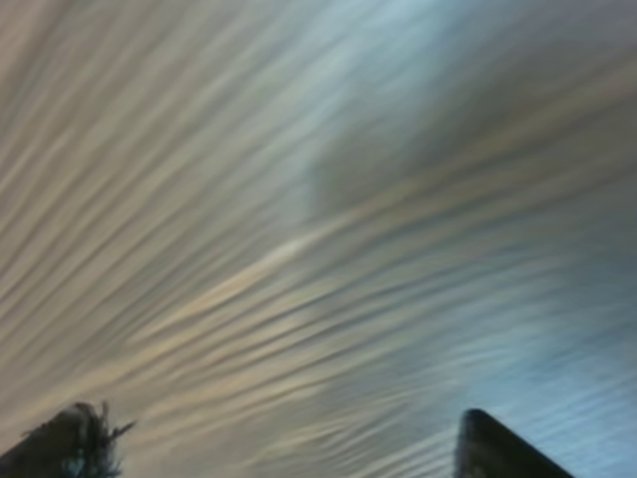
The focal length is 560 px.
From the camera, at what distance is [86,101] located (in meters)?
0.197

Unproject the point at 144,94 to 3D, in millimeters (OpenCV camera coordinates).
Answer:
(-61, -50, 190)

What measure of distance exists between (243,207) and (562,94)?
0.345 ft

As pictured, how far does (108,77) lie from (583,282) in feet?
0.558

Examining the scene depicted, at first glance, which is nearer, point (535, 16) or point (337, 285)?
point (535, 16)

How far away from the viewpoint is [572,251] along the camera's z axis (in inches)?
6.63

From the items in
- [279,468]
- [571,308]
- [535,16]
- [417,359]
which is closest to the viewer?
[535,16]

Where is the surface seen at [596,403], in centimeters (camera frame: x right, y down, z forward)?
(8.9, 5.3, 18.2)

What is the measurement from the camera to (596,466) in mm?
190

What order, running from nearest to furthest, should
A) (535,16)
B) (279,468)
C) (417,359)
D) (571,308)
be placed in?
(535,16), (571,308), (417,359), (279,468)

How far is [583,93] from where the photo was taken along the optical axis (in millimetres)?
153

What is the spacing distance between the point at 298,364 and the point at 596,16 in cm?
14.7

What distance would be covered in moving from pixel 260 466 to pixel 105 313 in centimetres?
9.2

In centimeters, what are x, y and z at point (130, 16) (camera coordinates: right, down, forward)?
(-6.3, -7.5, 18.1)

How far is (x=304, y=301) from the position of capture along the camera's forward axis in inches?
7.86

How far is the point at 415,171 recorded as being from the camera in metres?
0.173

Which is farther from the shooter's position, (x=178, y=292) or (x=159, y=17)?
(x=178, y=292)

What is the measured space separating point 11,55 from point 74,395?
0.150 meters

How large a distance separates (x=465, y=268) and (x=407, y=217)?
0.081 feet

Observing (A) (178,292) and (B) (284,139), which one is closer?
(B) (284,139)

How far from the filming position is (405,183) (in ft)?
0.575

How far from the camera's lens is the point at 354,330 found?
19.8cm

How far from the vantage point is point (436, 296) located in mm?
185
